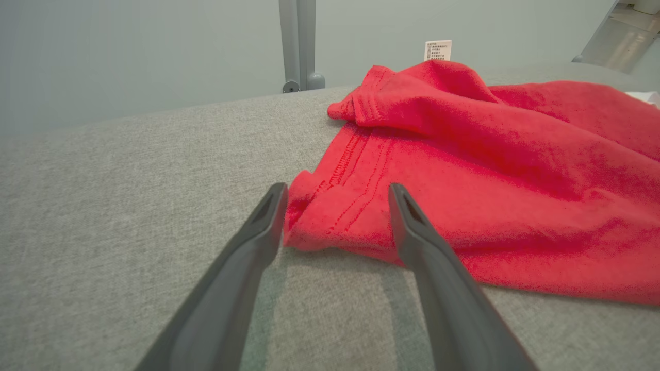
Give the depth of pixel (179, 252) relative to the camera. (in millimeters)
100 millimeters

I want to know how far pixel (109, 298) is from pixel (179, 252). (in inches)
1.0 inches

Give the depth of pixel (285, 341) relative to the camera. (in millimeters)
83 millimeters

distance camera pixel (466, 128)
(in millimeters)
152 millimeters

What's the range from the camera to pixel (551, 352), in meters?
0.087 meters

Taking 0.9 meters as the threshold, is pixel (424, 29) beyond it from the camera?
no

